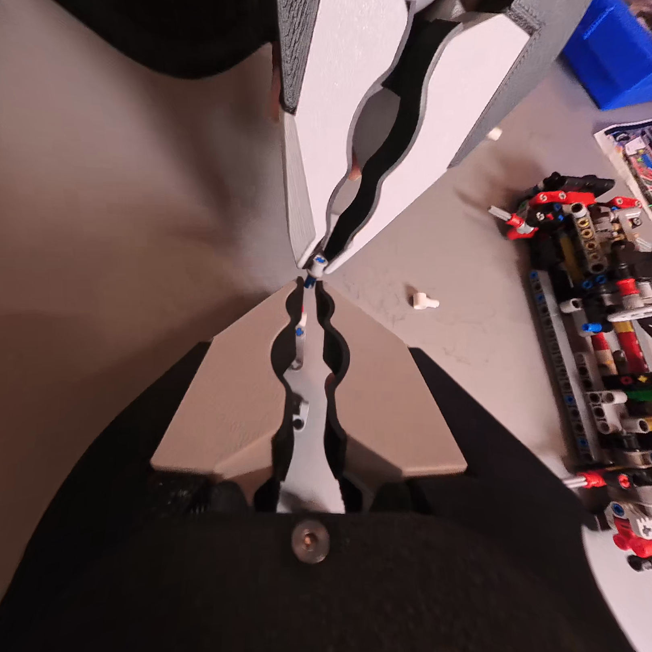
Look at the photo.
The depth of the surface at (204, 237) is 182 mm.
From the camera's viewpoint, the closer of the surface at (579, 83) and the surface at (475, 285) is the surface at (475, 285).
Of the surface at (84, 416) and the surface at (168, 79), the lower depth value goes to the surface at (84, 416).
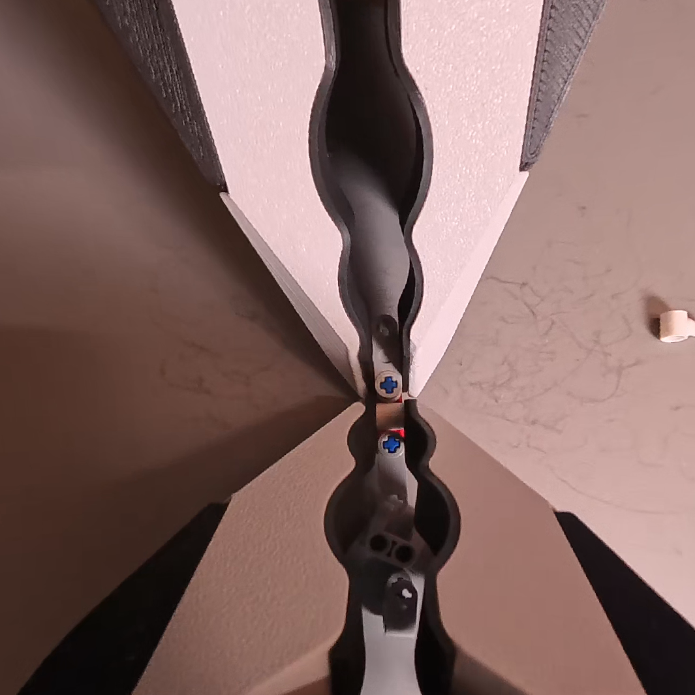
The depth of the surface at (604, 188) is 177 mm.
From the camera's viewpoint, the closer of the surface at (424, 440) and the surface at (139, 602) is the surface at (139, 602).
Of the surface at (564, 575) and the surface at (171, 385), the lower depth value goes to the surface at (564, 575).
